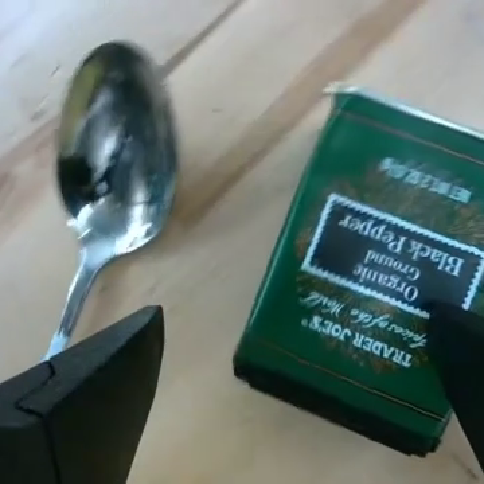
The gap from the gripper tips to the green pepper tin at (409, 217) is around 4cm.
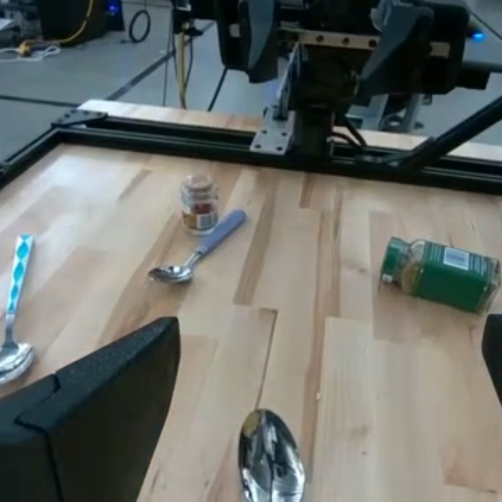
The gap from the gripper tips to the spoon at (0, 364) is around 32cm.
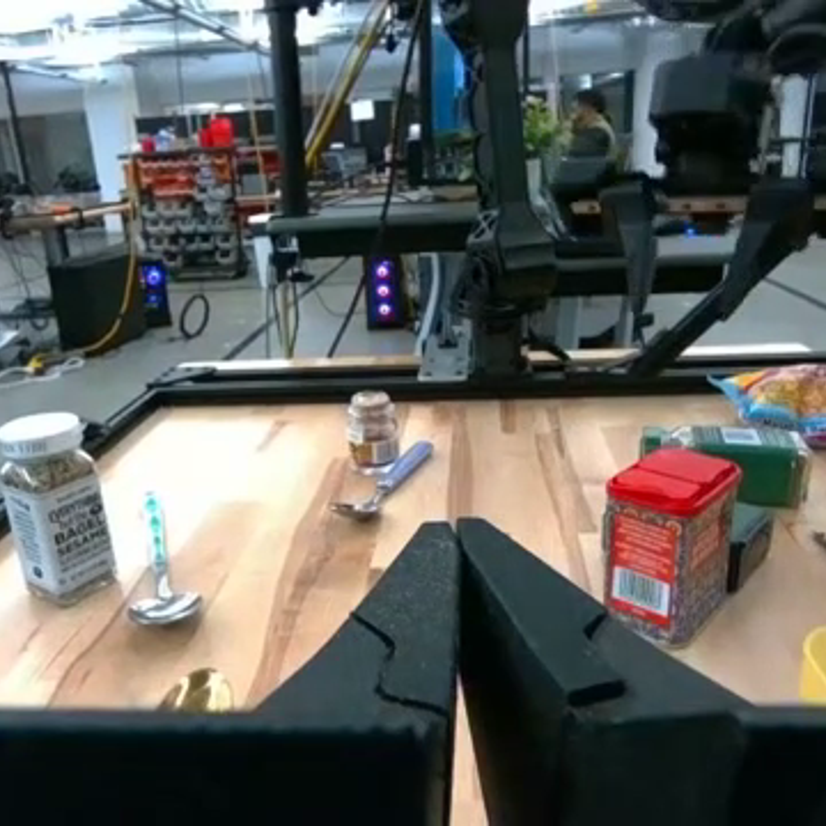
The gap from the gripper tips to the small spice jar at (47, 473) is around 37cm.
